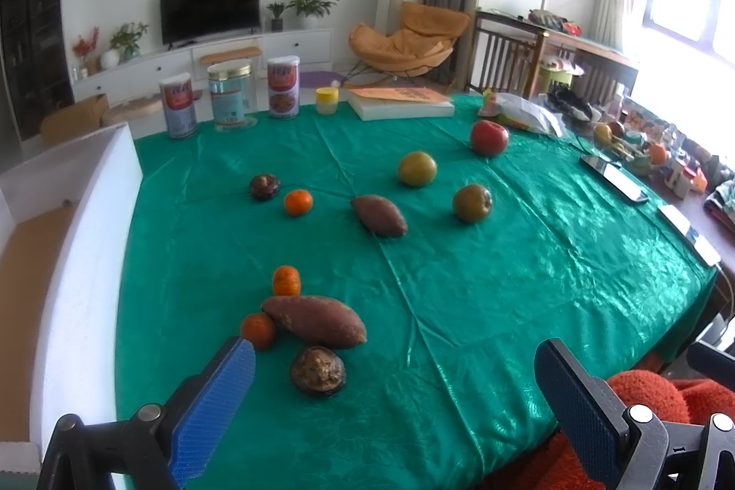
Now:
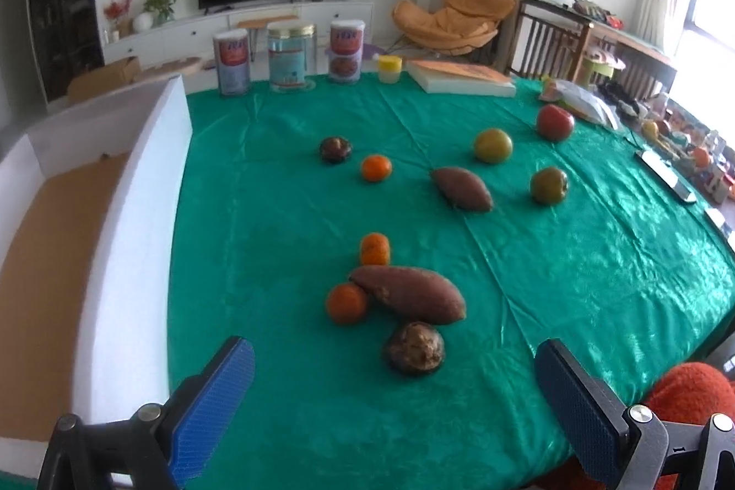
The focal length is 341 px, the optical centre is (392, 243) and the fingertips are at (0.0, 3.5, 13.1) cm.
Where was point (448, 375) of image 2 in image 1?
[351, 395]
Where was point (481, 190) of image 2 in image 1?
[394, 216]
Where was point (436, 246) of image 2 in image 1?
[350, 273]
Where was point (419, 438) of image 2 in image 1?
[323, 454]
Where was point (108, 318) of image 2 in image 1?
[57, 349]
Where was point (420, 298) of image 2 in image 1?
[318, 325]
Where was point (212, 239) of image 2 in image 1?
[152, 277]
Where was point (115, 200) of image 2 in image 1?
[65, 247]
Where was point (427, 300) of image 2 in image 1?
[325, 326]
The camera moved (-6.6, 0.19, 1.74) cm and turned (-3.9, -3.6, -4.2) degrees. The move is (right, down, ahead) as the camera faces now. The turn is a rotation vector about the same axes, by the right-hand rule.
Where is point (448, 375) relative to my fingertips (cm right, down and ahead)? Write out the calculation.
Same point in image 1: (351, 395)
Lens distortion: too large to triangulate
Depth ≈ 23.9 cm
Right of the camera ≈ 4.2 cm
Down from the camera ≈ 9.9 cm
From the fingertips = (right, down, depth) - fingertips = (4.2, 9.9, 23.9) - (0.0, 3.5, 13.1) = (4.2, 6.4, 10.8) cm
Is that point where the fingertips would close? no
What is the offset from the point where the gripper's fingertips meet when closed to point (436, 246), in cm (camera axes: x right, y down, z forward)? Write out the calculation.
Same point in image 1: (350, 273)
Lens distortion: small
Corrected for the turn = (350, 273) rotated by (3.9, 3.6, 4.2) degrees = (370, 247)
Disparity in x = 370 - 436 = -66 px
Pixels from centre = 370 - 392 = -22 px
Depth = (focal length × move right - pixels from centre × move ahead) / disparity = (341 × (-6.6) - (-22) × 1.74) / (-66) = (-2250.6 - (-38.28)) / (-66) = -2212.32 / (-66) = 33.5 cm
Right of the camera = (x - centre x) × depth / focal length = (436 - 392) × 33.5 / 341 = 4.3 cm
Down from the camera = (y - centre y) × depth / focal length = (246 - 243) × 33.5 / 341 = 0.3 cm
From the fingertips = (right, down, depth) - fingertips = (4.3, 0.3, 33.5) - (0.0, 3.5, 13.1) = (4.3, -3.2, 20.4) cm
Is that point where the fingertips would close? no
